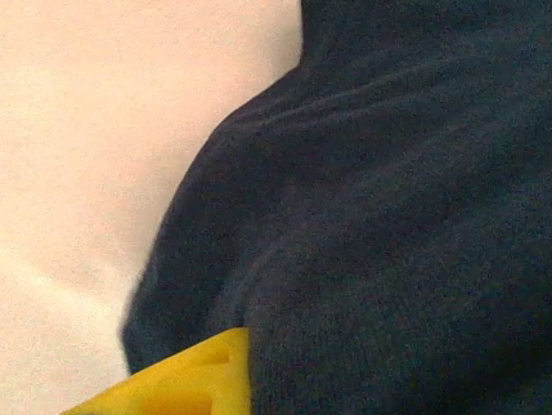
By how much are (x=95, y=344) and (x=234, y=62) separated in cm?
13.4

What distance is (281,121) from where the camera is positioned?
0.188 meters

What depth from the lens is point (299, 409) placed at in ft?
0.220

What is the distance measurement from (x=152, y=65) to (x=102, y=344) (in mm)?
120

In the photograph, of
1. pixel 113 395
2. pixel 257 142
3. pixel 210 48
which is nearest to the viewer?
pixel 113 395

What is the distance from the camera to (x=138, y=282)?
0.705 feet

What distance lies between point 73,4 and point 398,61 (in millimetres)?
137

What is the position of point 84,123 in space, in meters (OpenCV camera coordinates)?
(-0.081, -0.036, 0.209)

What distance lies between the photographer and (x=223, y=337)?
9.0 centimetres

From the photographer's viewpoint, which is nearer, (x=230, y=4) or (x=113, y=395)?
(x=113, y=395)

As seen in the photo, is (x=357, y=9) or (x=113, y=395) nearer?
(x=113, y=395)

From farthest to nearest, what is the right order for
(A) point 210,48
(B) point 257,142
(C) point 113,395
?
1. (A) point 210,48
2. (B) point 257,142
3. (C) point 113,395

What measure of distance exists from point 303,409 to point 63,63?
0.621ft

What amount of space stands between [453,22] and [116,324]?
0.178 m

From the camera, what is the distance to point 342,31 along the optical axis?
8.11 inches

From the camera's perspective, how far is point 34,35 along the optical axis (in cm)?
20.5

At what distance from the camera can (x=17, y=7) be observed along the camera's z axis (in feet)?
0.667

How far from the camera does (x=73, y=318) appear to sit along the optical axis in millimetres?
211

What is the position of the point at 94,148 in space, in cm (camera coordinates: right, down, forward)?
(-7.7, -2.5, 21.0)

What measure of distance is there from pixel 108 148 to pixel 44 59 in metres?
0.046

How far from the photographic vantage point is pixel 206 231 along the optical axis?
0.643 ft

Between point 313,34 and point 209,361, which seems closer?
point 209,361

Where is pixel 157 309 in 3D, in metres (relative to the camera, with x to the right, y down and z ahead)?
(-0.048, 0.041, 0.204)
